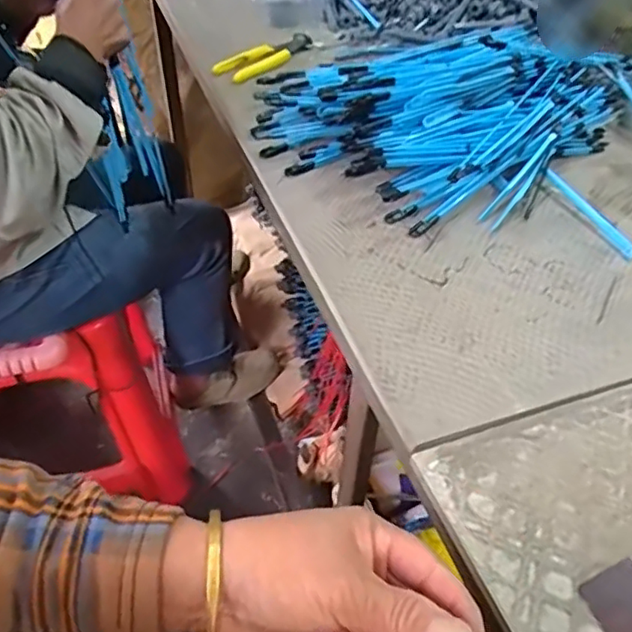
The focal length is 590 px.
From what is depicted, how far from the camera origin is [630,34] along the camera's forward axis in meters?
0.80

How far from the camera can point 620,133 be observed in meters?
0.70

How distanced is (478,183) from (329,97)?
0.18 meters

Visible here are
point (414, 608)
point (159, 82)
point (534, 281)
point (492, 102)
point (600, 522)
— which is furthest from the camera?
point (159, 82)

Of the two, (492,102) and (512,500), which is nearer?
(512,500)

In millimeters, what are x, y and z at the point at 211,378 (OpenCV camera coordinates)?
(-201, 120, 1137)

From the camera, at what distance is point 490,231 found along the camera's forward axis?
1.829ft

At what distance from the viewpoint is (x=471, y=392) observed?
425 millimetres

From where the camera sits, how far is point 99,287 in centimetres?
82.2

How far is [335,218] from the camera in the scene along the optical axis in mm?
564

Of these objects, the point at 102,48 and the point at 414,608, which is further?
the point at 102,48

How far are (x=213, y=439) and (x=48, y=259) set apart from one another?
0.62 metres

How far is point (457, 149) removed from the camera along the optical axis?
593mm

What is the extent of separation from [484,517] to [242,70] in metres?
0.62

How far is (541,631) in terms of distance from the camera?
0.31m

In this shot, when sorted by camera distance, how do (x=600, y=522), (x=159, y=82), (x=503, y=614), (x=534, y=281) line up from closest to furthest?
(x=503, y=614) → (x=600, y=522) → (x=534, y=281) → (x=159, y=82)

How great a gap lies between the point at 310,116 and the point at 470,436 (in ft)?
1.27

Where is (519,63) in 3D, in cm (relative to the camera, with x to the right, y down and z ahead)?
(22.8, -28.3, 66.2)

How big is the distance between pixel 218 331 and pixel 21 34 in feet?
1.72

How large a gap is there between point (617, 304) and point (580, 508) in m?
0.21

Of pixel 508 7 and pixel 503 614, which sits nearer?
pixel 503 614

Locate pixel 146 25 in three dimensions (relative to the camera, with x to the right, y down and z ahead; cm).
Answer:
(-36.5, -62.7, 127.4)

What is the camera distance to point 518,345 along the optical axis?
1.510ft
